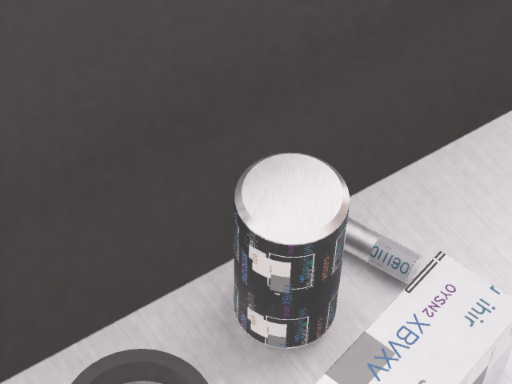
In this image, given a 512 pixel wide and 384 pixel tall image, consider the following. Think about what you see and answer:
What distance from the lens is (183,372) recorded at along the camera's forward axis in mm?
769

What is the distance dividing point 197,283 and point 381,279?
12.1 cm

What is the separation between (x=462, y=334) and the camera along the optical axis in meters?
0.733

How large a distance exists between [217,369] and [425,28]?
0.373 metres

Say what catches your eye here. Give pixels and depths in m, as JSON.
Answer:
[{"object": "can", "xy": [289, 248], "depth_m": 0.716}]

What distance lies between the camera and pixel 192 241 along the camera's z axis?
3.453 feet

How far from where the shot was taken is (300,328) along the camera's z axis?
78.5cm

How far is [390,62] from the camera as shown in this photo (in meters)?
1.037

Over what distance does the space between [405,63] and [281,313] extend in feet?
1.147

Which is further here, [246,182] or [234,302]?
[234,302]

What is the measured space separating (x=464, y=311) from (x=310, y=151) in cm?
34.4

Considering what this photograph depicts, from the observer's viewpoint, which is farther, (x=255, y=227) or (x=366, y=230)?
(x=366, y=230)

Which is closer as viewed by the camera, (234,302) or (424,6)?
(234,302)

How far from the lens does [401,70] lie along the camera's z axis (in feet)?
3.458

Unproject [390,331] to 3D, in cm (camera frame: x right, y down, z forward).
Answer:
(7.7, 8.0, 73.3)

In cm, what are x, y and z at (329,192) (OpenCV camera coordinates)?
(4.2, 0.0, 73.0)

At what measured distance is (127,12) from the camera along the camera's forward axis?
813 millimetres

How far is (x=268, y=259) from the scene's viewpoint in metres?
0.729
